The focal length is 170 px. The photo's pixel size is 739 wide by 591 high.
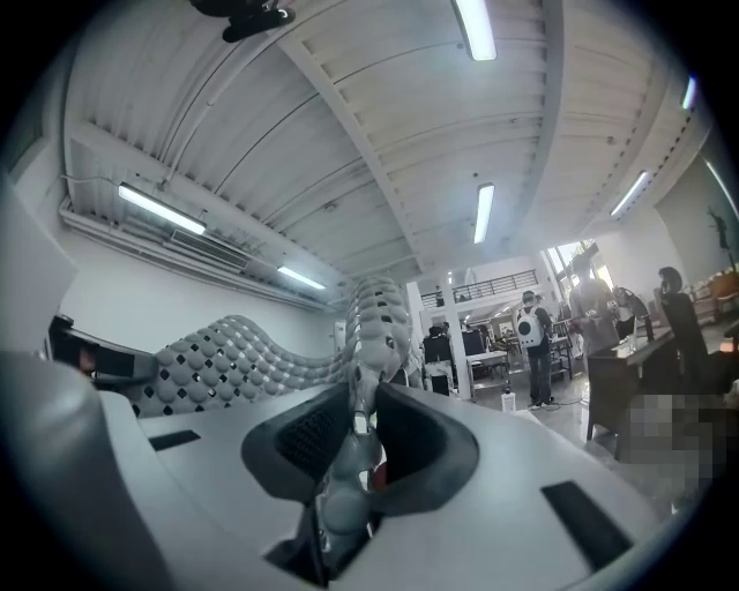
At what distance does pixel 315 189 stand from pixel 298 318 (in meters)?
3.445

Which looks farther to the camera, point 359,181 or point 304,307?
point 304,307

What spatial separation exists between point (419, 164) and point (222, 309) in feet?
12.462

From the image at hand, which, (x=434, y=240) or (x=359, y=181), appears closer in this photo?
(x=359, y=181)

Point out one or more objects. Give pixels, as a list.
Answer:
- mat [249,353]

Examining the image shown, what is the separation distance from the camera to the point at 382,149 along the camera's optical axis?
54.41 inches

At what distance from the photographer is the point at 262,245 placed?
8.260 feet

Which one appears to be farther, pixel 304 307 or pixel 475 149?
pixel 304 307

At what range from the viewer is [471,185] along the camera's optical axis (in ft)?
5.814

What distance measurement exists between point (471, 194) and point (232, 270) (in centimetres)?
387.0

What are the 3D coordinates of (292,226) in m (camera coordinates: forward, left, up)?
(2.276, 1.048, 1.020)

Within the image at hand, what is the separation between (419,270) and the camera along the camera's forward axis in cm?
384.0

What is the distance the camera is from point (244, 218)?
1.805 meters

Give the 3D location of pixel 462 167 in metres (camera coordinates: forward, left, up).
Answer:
(1.554, -1.092, 1.480)

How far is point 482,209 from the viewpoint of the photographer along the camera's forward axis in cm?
178.8

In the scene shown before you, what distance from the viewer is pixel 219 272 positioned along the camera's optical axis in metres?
2.365

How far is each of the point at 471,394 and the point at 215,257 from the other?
4.837 meters

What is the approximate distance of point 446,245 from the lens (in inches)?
120.84
